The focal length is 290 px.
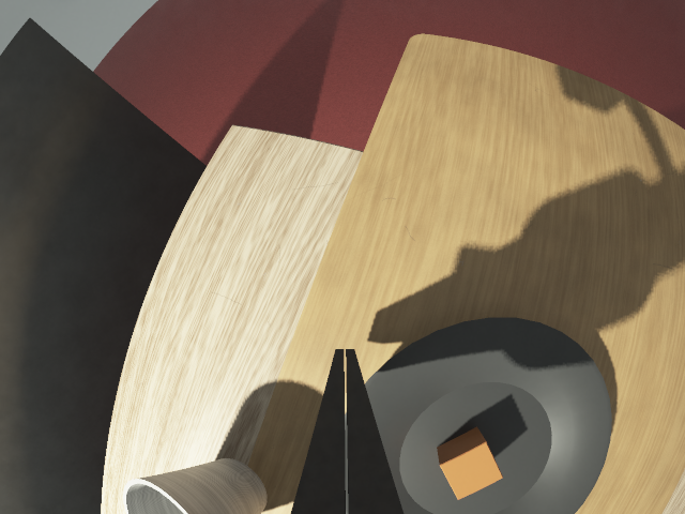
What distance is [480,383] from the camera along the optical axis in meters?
0.142

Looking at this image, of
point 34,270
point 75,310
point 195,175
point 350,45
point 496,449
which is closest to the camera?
point 496,449

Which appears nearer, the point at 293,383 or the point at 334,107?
the point at 293,383

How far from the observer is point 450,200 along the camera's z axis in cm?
17.6

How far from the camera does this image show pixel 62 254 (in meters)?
0.284

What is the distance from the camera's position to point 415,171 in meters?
0.186

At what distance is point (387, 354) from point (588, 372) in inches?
4.74

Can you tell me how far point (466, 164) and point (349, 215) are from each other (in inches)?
3.42

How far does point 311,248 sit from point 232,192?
3.44 inches

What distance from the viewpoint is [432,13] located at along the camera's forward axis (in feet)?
3.364

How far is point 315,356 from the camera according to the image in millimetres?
173

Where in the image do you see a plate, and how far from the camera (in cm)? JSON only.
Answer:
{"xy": [507, 401], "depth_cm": 13.5}

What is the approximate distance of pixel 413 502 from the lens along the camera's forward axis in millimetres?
130

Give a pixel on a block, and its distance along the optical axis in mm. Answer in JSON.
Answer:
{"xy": [468, 463], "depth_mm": 111}

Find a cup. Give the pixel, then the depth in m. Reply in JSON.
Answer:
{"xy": [198, 490], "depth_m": 0.109}

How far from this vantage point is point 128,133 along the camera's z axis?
32.3 centimetres

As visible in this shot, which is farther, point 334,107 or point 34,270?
point 334,107

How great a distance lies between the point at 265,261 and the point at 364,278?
69mm

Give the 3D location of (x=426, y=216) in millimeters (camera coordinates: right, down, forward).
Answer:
(52, -25, 177)

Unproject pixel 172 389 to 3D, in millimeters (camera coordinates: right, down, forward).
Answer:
(-136, 106, 192)
